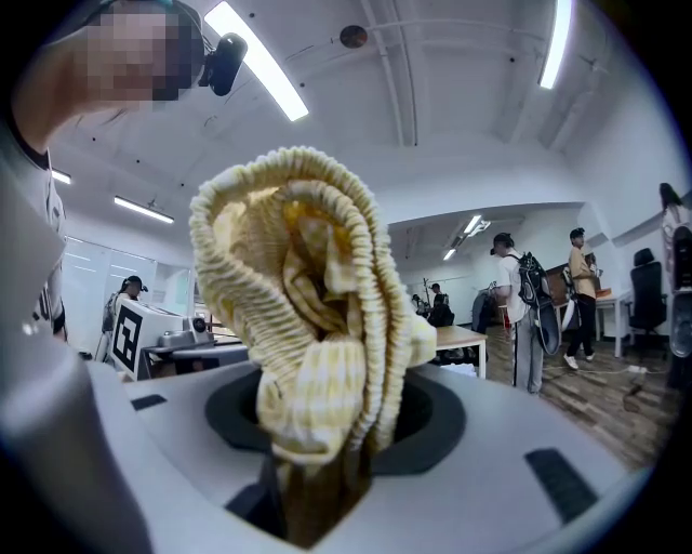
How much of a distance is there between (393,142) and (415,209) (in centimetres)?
118.7

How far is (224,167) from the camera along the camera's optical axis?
207.4 centimetres

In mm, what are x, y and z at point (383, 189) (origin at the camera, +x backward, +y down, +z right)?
(-1857, -1078, 531)

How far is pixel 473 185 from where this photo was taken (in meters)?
1.437

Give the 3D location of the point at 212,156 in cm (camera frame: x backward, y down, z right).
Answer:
(-180.9, -188.9, -201.6)

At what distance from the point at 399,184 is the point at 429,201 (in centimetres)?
44.2

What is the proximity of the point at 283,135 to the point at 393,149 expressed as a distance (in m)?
1.533

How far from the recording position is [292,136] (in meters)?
1.780

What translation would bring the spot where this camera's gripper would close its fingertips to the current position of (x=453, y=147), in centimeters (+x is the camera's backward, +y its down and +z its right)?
(-147.1, -177.4, 151.6)

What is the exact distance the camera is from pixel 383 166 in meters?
1.923

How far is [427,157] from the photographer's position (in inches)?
67.09

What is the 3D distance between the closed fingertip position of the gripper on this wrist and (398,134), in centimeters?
258.5

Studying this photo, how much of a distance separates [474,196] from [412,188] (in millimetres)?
722

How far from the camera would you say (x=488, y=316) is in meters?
1.424

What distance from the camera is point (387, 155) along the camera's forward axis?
6.338 feet

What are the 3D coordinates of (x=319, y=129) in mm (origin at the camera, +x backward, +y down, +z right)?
(-1710, -1942, -279)

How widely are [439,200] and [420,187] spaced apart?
0.941ft

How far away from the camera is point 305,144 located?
1957 millimetres

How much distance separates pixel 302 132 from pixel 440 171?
1858 mm

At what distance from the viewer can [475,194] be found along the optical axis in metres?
1.416
